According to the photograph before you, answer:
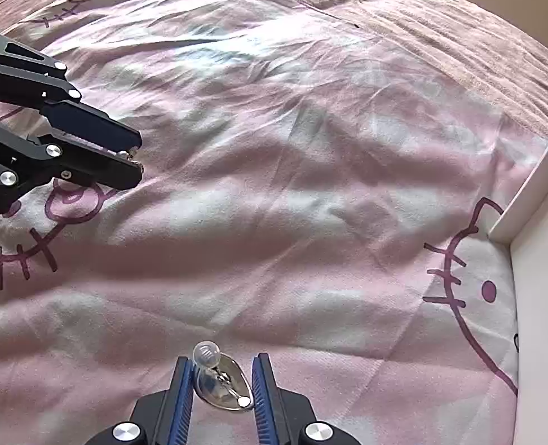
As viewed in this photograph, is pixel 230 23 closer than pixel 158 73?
No

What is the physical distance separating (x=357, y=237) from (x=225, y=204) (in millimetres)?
82

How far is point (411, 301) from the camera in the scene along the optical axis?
18.3 cm

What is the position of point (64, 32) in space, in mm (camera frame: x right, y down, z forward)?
(-229, -236, 308)

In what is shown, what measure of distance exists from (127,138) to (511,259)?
262 mm

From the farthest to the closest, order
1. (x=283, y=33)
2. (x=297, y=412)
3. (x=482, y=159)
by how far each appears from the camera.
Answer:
(x=283, y=33) → (x=482, y=159) → (x=297, y=412)

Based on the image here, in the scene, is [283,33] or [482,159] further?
[283,33]

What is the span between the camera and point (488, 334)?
0.17 m

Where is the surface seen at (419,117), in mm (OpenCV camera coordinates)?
(122, -91, 263)

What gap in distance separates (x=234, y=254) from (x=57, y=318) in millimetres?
109

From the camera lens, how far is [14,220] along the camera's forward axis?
0.586 ft

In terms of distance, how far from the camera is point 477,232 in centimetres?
21.3

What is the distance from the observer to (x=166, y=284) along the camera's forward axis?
0.18 meters

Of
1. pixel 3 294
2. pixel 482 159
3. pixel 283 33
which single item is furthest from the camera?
pixel 283 33

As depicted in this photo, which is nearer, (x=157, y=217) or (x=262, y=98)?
(x=157, y=217)

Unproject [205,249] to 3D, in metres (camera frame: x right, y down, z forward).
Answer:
(-0.039, 0.015, 0.194)

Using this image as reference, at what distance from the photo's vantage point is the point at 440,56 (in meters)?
0.35

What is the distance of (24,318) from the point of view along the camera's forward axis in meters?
0.16

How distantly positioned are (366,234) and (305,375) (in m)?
0.09

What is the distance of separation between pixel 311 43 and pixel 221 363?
11.77 inches

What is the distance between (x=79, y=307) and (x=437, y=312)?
0.20 meters

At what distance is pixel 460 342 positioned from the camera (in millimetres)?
169

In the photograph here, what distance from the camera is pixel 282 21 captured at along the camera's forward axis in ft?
1.09
